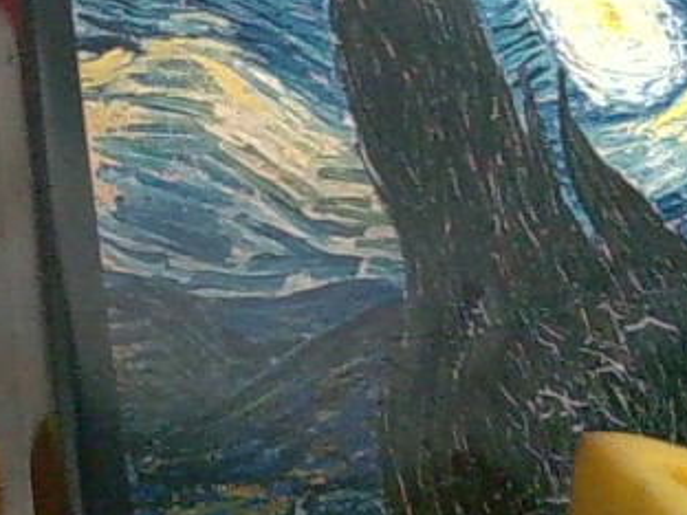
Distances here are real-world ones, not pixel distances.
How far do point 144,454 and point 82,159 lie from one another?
29mm

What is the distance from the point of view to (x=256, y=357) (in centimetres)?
8.9

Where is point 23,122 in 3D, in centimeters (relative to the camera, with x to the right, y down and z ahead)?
(-3.3, -1.4, 8.7)

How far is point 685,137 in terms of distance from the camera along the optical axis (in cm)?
13.3

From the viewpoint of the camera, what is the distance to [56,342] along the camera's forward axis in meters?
0.081

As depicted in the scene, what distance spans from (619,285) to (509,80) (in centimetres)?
3.1

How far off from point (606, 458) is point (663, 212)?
4.7 centimetres

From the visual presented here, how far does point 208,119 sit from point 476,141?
0.037 m

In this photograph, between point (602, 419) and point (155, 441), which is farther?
point (602, 419)

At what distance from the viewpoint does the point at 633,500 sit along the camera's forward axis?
85mm

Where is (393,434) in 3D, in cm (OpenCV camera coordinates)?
(0.5, 1.8, 9.4)

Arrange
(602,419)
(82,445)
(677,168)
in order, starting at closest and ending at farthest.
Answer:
(82,445) → (602,419) → (677,168)

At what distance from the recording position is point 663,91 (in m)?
0.133

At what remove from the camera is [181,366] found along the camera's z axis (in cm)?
8.4

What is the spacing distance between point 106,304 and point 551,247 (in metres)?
0.058

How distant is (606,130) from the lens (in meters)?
0.124

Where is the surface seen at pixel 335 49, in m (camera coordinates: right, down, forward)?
(-0.001, -0.026, 0.105)

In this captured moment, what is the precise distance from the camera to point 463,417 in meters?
0.099

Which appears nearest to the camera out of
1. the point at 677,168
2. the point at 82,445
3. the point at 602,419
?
the point at 82,445

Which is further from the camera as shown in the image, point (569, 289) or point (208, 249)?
point (569, 289)

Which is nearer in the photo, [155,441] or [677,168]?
[155,441]

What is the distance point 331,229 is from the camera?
9.7 cm

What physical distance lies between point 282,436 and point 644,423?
0.049m
